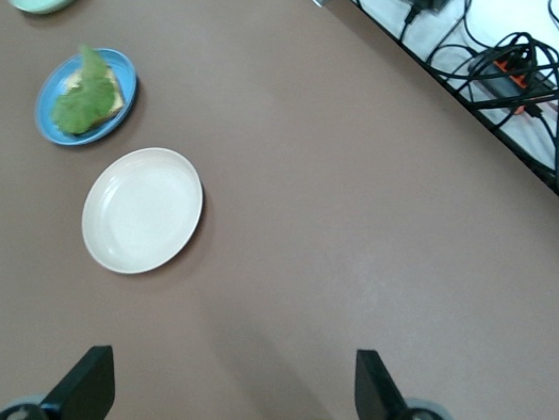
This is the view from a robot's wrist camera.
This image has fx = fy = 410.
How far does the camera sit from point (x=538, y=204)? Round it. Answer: Maybe 51 centimetres.
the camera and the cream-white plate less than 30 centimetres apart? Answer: nope
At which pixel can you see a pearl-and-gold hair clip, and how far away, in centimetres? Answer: I can't spot any pearl-and-gold hair clip.
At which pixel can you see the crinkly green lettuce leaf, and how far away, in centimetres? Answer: (x=81, y=106), 69 centimetres
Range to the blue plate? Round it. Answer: Looks like 70 centimetres.
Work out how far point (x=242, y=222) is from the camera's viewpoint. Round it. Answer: Approximately 59 centimetres.
